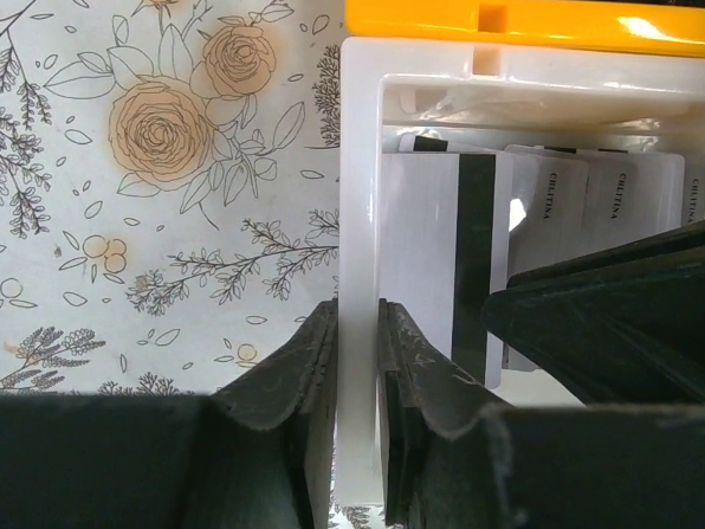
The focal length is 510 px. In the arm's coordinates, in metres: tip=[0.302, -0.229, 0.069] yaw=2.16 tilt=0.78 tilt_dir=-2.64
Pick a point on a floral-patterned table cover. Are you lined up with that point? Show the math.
Floral-patterned table cover: at (103, 96)
Going straight down, the gripper lands at: (361, 314)
Gap right in the image ≈ -0.093 m
Gap up in the image ≈ 0.072 m
Image right, in the arm's axes = (cos(yaw), sin(yaw)) = (cos(2.16), sin(2.16)) = (-0.556, 0.831)
Image up, in the arm's axes = (-sin(yaw), cos(yaw)) = (-0.831, -0.556)
Move = gap right · image right + gap up · image up = -0.093 · (-0.556, 0.831) + 0.072 · (-0.831, -0.556) = (-0.008, -0.117) m
Target = tip + move = (0.302, -0.229) + (-0.008, -0.117) = (0.294, -0.346) m
Length of the move = √((-0.008)² + (-0.117)²) = 0.117 m
Lined up (within 0.02 m)? 0.117 ≥ 0.02, so no
